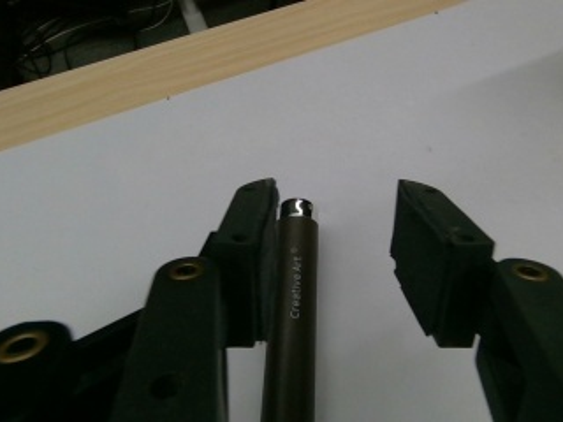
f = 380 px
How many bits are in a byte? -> Eight bits
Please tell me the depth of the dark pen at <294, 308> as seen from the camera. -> Looks like 146 mm.
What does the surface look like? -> It is a plain white surface with a light wood-coloured edge.
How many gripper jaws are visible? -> Two jaws
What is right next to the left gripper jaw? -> A dark, pen-like stick with "Creative Art" printed on it is next to the left jaw.
